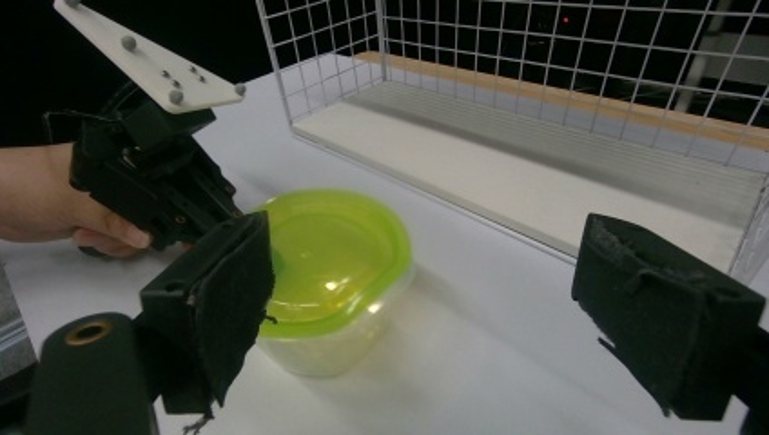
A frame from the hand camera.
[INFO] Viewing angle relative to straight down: 51 degrees
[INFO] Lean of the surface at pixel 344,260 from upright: 87 degrees
